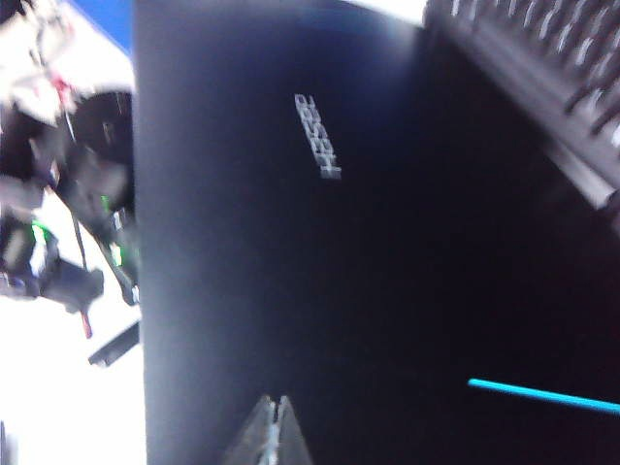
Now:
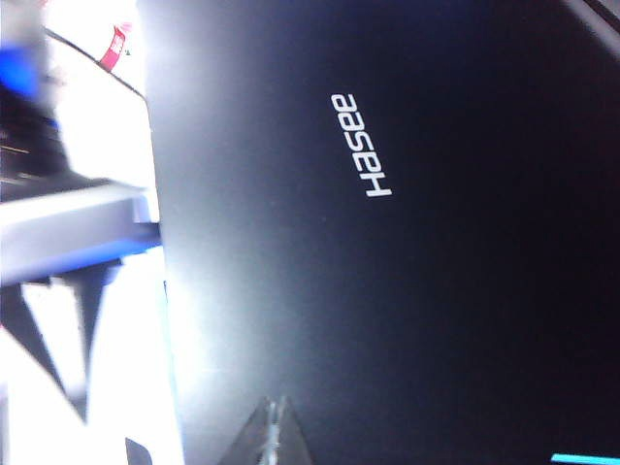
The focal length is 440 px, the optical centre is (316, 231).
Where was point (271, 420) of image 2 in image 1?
on the gripper
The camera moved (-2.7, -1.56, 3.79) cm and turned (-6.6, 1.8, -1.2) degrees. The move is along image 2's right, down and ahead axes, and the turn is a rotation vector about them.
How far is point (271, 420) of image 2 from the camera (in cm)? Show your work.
In image 1: it moves with the camera, so can't triangulate
Estimated depth ≈ 8.7 cm
